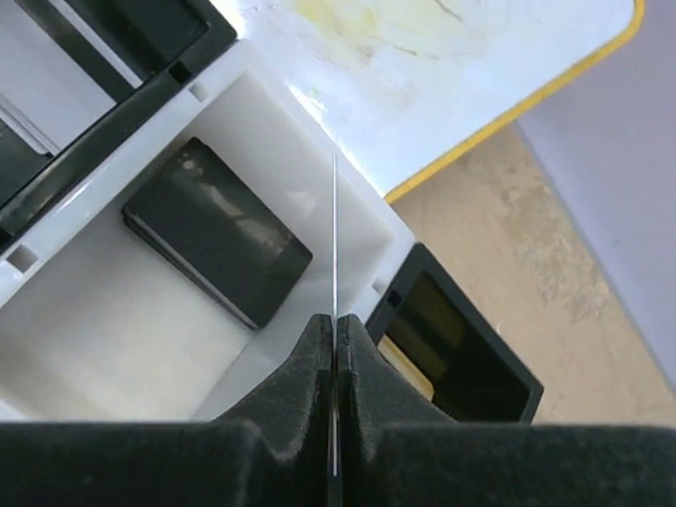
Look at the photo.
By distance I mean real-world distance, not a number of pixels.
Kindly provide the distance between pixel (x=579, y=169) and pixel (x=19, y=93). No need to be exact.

0.42 meters

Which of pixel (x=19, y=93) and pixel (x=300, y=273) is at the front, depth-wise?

pixel (x=19, y=93)

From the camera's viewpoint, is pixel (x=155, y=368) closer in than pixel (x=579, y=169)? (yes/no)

yes

